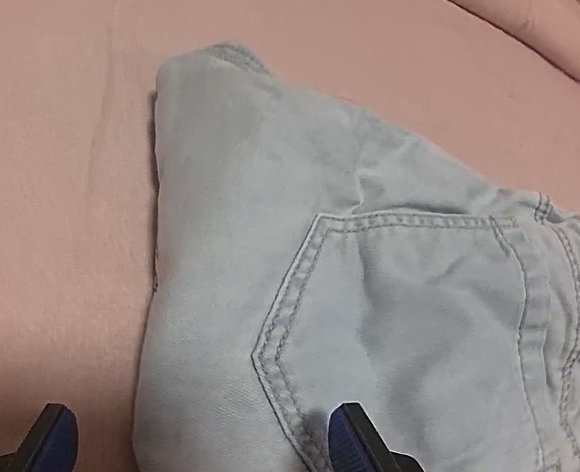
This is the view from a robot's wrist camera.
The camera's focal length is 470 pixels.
(1) the depth at the spot at (x=350, y=149), in millimeters?
Solution: 168 millimetres or so.
(2) how far apart the spot at (x=123, y=123) and the spot at (x=366, y=174)
Report lengths in millimeters.
Solution: 98 millimetres
(3) Say how far the spot at (x=120, y=306) is from the spot at (x=554, y=94). Report lengths in millimeters.
Solution: Roughly 574 millimetres in a straight line.
(4) How far is it from the spot at (x=415, y=229) over to the spot at (x=47, y=163), in millimeters?
Solution: They're about 134 millimetres apart.
(5) how about the spot at (x=120, y=306), is it farther than 90 millimetres from the camera
Solution: yes
(6) How far off is the spot at (x=415, y=229) from whoever took this picture, in millimeters?
Solution: Maybe 160 millimetres.
